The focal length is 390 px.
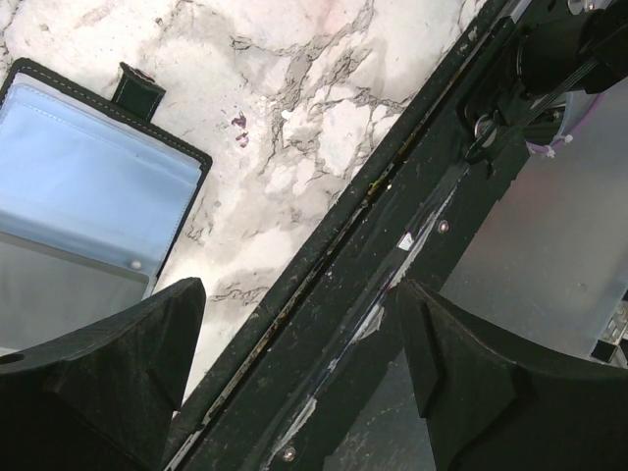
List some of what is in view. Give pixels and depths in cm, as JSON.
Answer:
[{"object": "black mounting rail", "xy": [412, 226], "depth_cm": 34.5}]

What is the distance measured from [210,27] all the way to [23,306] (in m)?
0.183

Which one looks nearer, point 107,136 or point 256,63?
point 107,136

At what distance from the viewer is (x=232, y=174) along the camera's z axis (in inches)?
9.82

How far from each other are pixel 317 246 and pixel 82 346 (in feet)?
0.738

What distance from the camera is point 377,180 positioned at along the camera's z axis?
0.319 meters

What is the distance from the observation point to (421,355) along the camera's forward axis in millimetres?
122

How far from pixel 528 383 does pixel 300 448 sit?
1.013 ft

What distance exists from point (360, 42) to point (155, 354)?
0.849 feet

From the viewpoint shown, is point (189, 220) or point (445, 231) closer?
point (189, 220)

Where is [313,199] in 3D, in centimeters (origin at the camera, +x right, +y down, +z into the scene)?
(-0.3, -3.0, 28.5)

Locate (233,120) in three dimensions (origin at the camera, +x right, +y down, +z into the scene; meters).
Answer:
(-0.053, -0.076, 0.243)

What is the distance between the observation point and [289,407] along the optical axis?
314 millimetres

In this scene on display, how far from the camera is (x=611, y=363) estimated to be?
58.8cm

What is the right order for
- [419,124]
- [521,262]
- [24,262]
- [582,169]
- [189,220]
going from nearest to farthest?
[24,262]
[189,220]
[419,124]
[521,262]
[582,169]

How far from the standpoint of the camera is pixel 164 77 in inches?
8.56

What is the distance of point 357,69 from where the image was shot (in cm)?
28.2

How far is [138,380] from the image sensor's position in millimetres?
96
